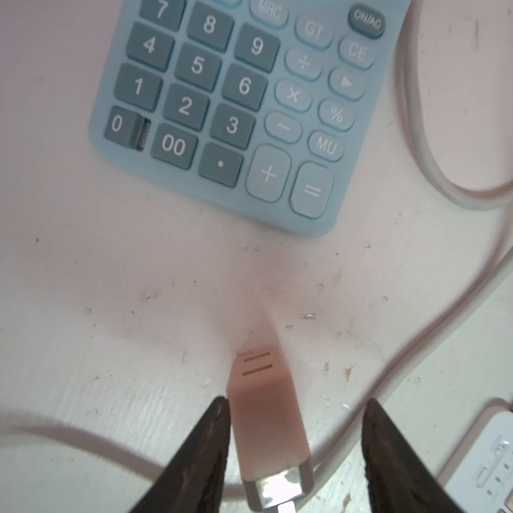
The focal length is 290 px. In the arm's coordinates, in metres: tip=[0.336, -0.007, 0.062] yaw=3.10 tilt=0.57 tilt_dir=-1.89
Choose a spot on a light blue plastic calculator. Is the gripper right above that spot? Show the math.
Light blue plastic calculator: pixel (235, 111)
Spot straight below the gripper: (286, 398)
Offset right in the image ≈ -0.021 m
Offset up in the image ≈ 0.110 m
Image right, in the arm's axes = (cos(yaw), sin(yaw)) = (cos(3.10), sin(3.10)) = (-0.999, 0.042)
Image up, in the arm's axes = (-sin(yaw), cos(yaw)) = (-0.042, -0.999)
Move = offset right * image right + offset up * image up = -0.021 * (-0.999, 0.042) + 0.110 * (-0.042, -0.999) = (0.016, -0.111) m
New position = tip + move = (0.336, -0.007) + (0.016, -0.111) = (0.352, -0.118) m
Length of the move = sqrt(0.016^2 + (-0.111)^2) = 0.112 m
Lined up (within 0.02 m)? 0.112 >= 0.02, so no
